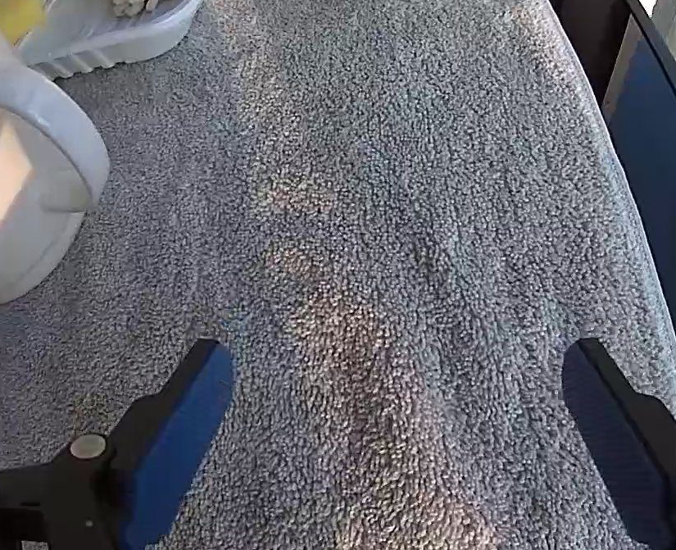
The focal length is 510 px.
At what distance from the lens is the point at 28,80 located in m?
0.122

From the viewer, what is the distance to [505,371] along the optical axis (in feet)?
0.463

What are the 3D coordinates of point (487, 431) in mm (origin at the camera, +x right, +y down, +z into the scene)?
(41, 46, 135)

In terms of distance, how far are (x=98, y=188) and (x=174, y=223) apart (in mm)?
35

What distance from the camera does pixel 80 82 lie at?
9.58 inches

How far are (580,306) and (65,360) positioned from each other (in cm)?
17.9

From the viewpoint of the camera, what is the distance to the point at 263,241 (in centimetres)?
17.5

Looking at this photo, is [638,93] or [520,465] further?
[638,93]

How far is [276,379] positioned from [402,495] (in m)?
0.051

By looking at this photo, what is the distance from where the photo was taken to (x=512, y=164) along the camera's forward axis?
0.176 metres

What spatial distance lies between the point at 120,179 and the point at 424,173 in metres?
0.129

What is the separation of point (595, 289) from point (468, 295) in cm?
4.3

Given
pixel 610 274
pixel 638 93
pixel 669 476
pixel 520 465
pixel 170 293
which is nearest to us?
pixel 669 476

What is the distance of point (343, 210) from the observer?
17.7cm

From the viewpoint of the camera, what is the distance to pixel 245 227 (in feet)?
0.589

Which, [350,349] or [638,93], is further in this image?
[638,93]

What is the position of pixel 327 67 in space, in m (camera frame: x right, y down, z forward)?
(-0.006, -0.093, 0.214)

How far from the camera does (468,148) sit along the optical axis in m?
0.183

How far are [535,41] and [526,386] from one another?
6.37 inches

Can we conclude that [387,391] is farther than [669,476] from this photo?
Yes

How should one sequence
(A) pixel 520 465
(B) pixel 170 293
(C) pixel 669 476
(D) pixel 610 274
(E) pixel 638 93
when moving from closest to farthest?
(C) pixel 669 476, (A) pixel 520 465, (D) pixel 610 274, (B) pixel 170 293, (E) pixel 638 93

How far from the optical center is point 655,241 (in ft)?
0.514

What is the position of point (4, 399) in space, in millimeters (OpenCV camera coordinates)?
(-129, 52, 160)
